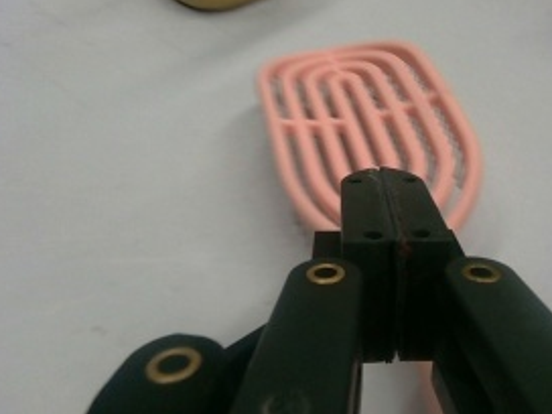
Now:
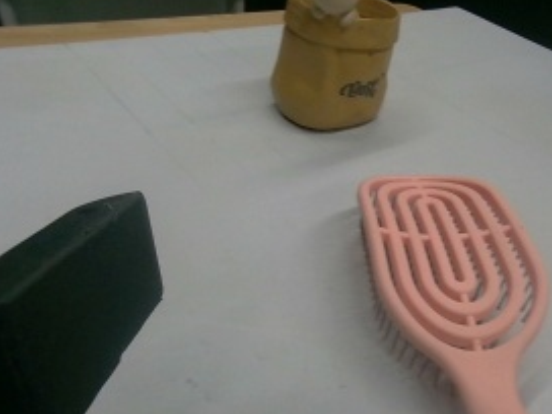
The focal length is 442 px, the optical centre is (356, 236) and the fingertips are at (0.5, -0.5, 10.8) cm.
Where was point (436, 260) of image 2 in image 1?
[351, 146]
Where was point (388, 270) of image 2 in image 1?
[293, 167]
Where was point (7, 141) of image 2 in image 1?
out of view
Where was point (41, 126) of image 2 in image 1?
out of view
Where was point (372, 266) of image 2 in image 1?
[276, 165]
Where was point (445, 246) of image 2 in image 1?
[361, 128]
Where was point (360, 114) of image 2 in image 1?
out of view
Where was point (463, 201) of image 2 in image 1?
[383, 72]
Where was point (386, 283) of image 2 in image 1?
[292, 183]
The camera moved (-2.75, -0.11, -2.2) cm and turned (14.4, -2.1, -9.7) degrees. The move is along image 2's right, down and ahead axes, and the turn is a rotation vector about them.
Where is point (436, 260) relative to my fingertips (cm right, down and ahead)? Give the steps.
In image 1: (351, 146)
Lens distortion: small
Without the rotation = (351, 146) rotated by (-14.4, 2.1, 9.7) degrees = (373, 260)
Shift in x = 373 - 436 = -63 px
Pixels from centre = 373 - 356 = 17 px
Depth = (focal length · move right - pixels from centre · move ahead) / shift = (442 · (-2.75) - 17 · (-2.2)) / (-63) = (-1215.5 - (-37.4)) / (-63) = -1178.1 / (-63) = 18.7 cm
Right of the camera = (x - centre x) · depth / focal length = (436 - 356) · 18.7 / 442 = 3.4 cm
Down from the camera = (y - centre y) · depth / focal length = (260 - 236) · 18.7 / 442 = 1.0 cm
From the fingertips = (right, down, depth) - fingertips = (3.4, 1.0, 18.7) - (0.5, -0.5, 10.8) = (2.9, 1.5, 7.9) cm
Between the fingers? no
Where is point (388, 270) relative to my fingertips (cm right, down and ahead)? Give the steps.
In image 1: (293, 167)
Lens distortion: small
Without the rotation = (293, 167) rotated by (-14.4, 2.1, 9.7) degrees = (313, 270)
Shift in x = 313 - 388 = -75 px
Pixels from centre = 313 - 356 = -43 px
Depth = (focal length · move right - pixels from centre · move ahead) / shift = (442 · (-2.75) - (-43) · (-2.2)) / (-75) = (-1215.5 - 94.6) / (-75) = -1310.1 / (-75) = 17.5 cm
Right of the camera = (x - centre x) · depth / focal length = (388 - 356) · 17.5 / 442 = 1.3 cm
Down from the camera = (y - centre y) · depth / focal length = (270 - 236) · 17.5 / 442 = 1.3 cm
From the fingertips = (right, down, depth) - fingertips = (1.3, 1.3, 17.5) - (0.5, -0.5, 10.8) = (0.8, 1.8, 6.7) cm
Between the fingers? no
